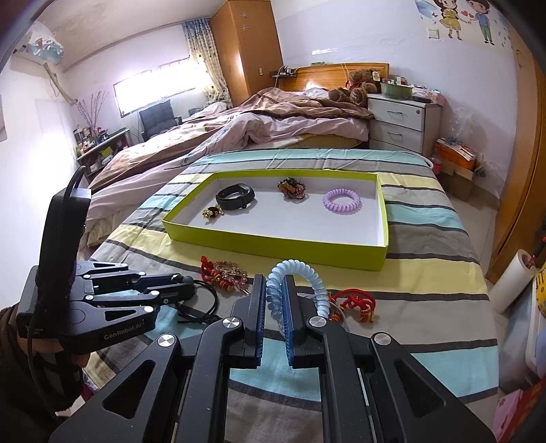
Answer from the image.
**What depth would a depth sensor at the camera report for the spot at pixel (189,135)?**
126.2 cm.

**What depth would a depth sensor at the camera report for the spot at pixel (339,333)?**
6.7 cm.

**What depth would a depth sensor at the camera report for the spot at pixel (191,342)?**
6.6 cm.

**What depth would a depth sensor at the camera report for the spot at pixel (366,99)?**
104.2 cm.

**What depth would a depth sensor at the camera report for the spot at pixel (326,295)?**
12.8 cm.

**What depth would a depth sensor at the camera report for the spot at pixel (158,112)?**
213.9 cm.

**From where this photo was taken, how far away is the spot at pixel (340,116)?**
108.2 cm.

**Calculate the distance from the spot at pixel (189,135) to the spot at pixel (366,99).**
119.3 cm.

